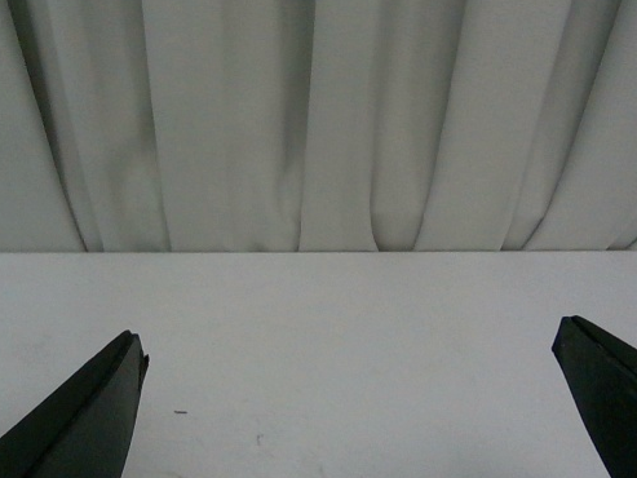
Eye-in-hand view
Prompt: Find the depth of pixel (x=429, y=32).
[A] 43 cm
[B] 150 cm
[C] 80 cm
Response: A

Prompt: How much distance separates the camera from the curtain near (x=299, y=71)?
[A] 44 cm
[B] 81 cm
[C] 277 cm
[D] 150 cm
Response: A

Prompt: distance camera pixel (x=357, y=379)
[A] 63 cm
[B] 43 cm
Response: B

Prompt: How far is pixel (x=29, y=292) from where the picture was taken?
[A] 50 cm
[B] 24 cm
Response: A

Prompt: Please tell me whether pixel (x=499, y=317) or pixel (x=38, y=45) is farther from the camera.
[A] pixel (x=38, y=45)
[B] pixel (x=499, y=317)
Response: B

